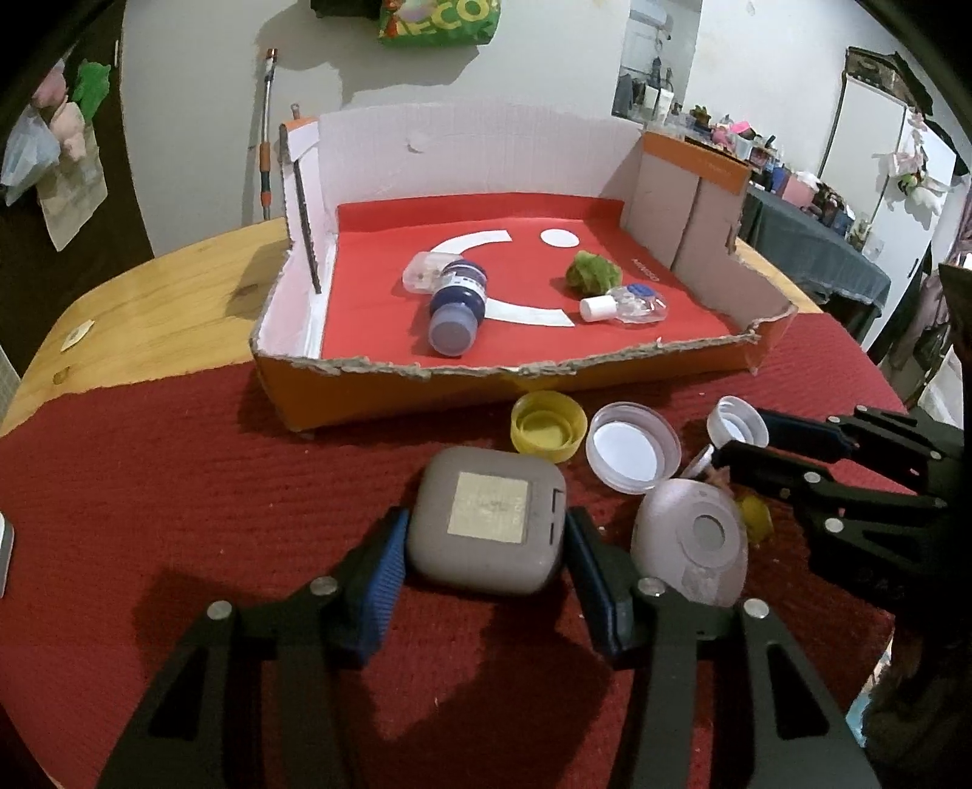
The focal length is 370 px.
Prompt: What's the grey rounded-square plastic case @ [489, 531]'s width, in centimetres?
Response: 4.6 centimetres.

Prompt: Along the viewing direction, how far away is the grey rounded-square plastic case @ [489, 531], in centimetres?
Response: 10.7 centimetres.

